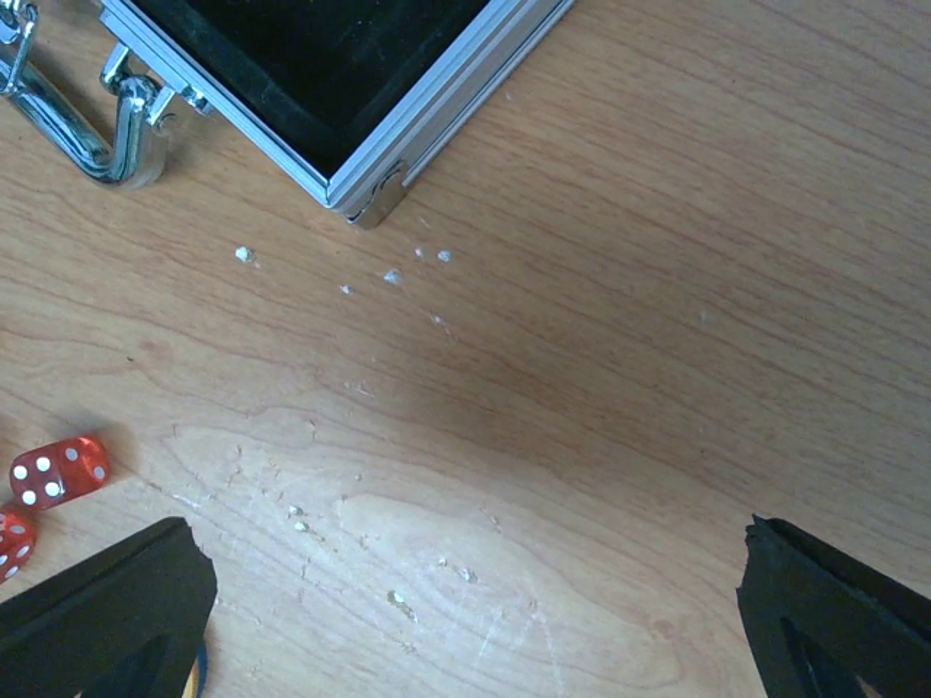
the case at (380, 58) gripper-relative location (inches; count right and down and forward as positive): -1.0, -3.0, +3.6
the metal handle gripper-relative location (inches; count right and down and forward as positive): -3.4, -2.1, +2.9
